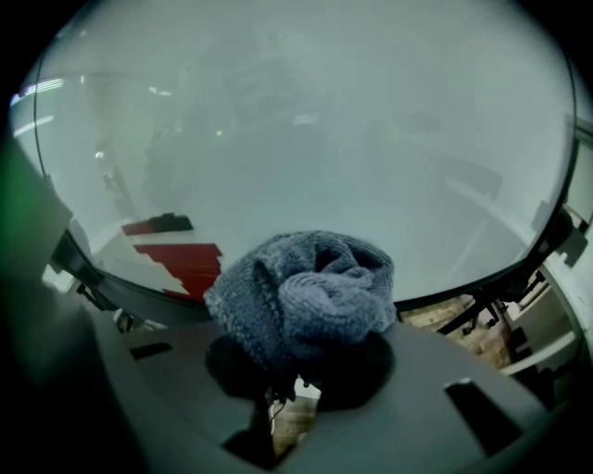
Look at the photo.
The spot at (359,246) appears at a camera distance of 3.7 inches.
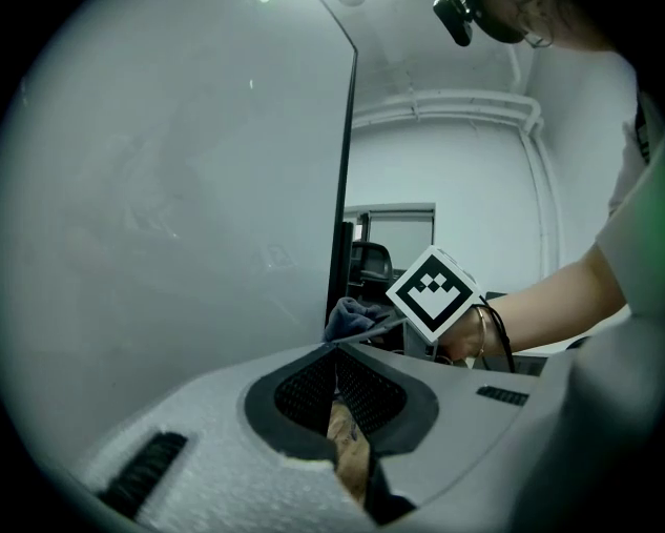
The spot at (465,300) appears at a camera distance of 4.5 inches.
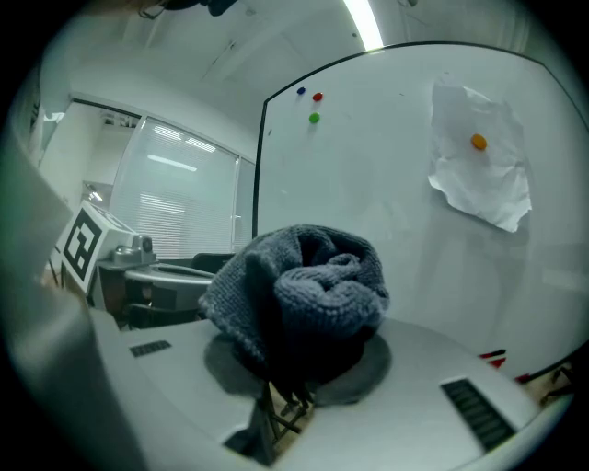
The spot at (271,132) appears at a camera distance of 14.9 inches.
